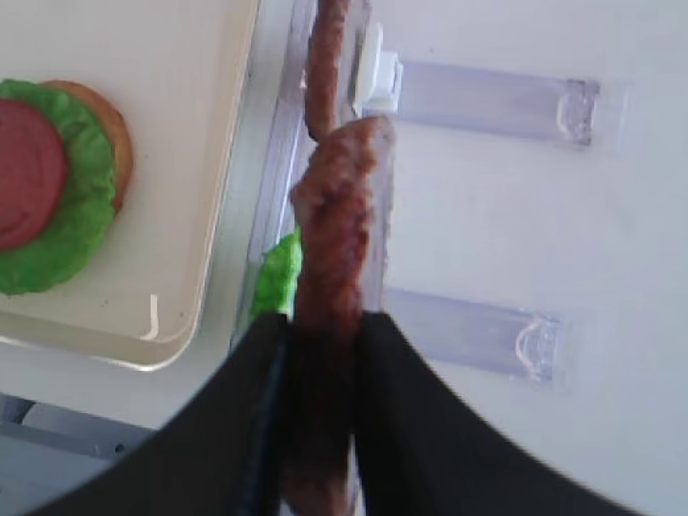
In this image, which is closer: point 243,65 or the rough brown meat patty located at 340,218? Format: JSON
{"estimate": "rough brown meat patty located at 340,218"}
